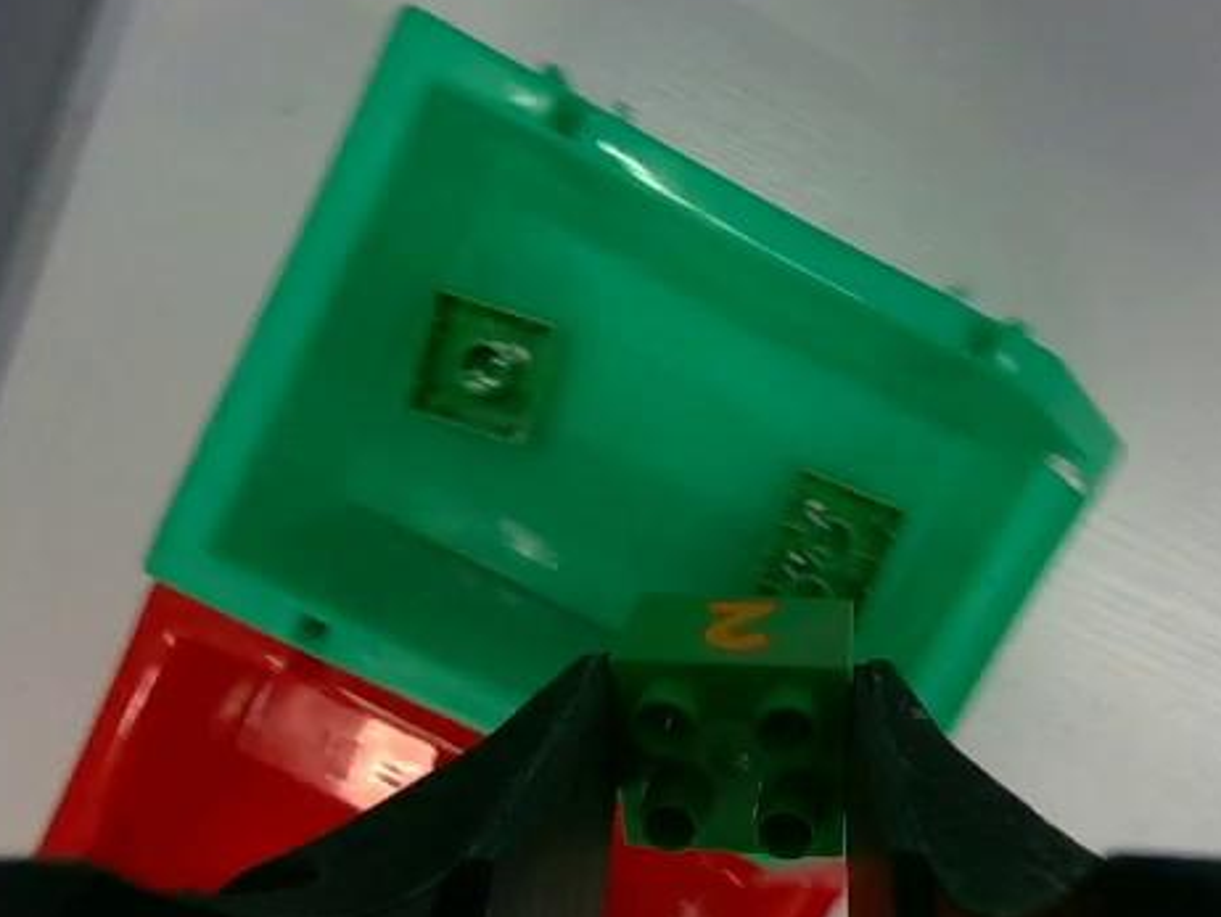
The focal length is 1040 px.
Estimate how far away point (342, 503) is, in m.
0.267
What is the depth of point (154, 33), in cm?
25.8
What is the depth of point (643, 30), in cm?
26.3
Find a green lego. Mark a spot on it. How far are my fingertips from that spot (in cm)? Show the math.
Where the fingertips would meet: pixel (720, 683), depth: about 14.9 cm
Green lego: pixel (736, 683), depth: about 12.9 cm
Ahead = object depth - fingertip depth = 12.9 - 14.9 = -2.0 cm
Right of the fingertips: about 0.3 cm
Down from the fingertips: about -0.2 cm
Distance = sqrt(ahead^2 + right^2 + down^2) = sqrt((-2.0)^2 + 0.3^2 + (-0.2)^2) = 2.0 cm
